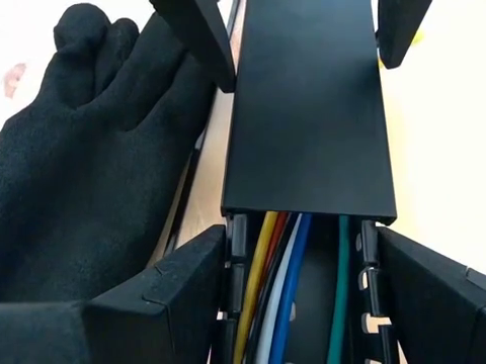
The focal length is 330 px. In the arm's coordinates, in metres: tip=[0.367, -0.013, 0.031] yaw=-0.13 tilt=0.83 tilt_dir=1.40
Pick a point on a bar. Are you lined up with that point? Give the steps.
Bar: at (309, 120)
Where the gripper would land, going straight down: (305, 243)
Offset right in the image ≈ 0.000 m
Offset up in the image ≈ 0.031 m
Image right, in the arm's axes = (cos(yaw), sin(yaw)) = (cos(-0.13), sin(-0.13)) = (0.992, -0.130)
Image up, in the arm's axes = (-sin(yaw), cos(yaw)) = (0.130, 0.992)
Move = offset right × image right + offset up × image up = 0.000 × (0.992, -0.130) + 0.031 × (0.130, 0.992) = (0.004, 0.031) m
Goal = tip + move = (0.367, -0.013) + (0.004, 0.031) = (0.371, 0.018) m
Distance to move = √(0.004² + 0.031²) = 0.031 m
Lined up (within 0.02 m)? 0.031 ≥ 0.02, so no
